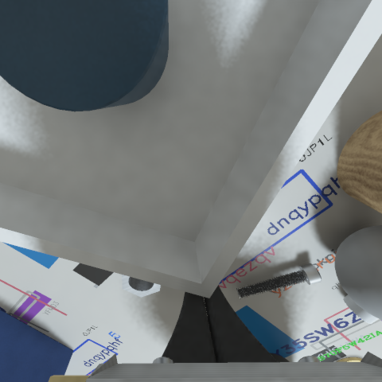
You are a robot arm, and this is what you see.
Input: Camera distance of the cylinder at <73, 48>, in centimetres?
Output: 3.5
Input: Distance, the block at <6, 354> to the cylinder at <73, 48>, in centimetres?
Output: 16.2
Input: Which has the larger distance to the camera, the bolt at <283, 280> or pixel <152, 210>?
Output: bolt at <283, 280>
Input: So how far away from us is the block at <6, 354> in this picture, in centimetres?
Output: 10.5
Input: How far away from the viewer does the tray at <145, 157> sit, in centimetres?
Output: 8.2
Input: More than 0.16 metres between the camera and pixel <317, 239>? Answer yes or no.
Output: no
